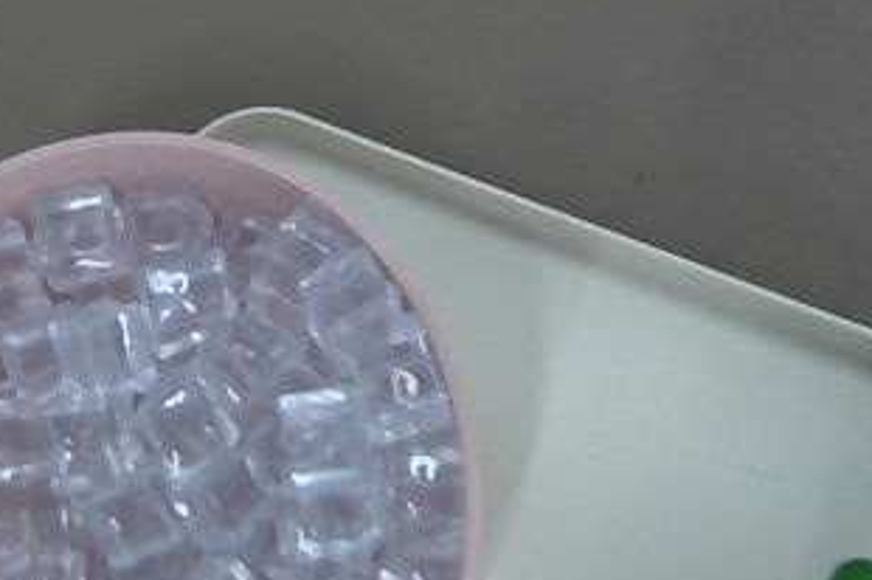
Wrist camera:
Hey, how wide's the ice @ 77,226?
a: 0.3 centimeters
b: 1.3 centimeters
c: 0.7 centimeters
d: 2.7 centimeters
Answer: d
